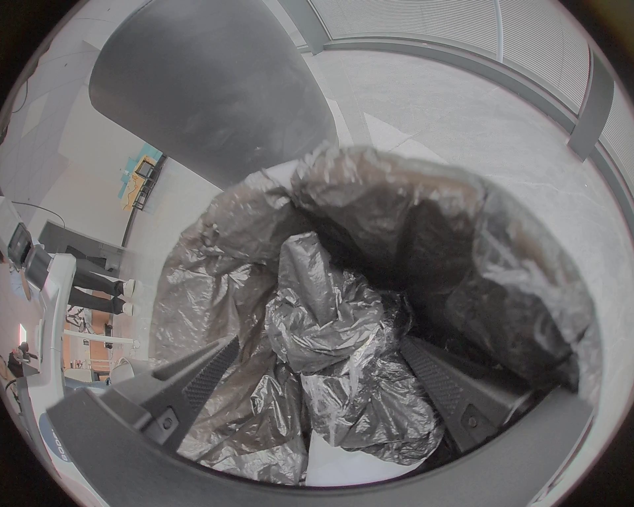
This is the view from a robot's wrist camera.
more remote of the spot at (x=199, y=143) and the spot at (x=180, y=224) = spot at (x=180, y=224)
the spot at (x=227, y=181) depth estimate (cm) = 28
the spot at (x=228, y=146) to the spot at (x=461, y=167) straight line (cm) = 39
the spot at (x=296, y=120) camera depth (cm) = 23
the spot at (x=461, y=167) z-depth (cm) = 23
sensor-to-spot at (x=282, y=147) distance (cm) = 25
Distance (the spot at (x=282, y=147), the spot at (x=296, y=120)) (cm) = 5
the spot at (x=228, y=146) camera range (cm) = 21
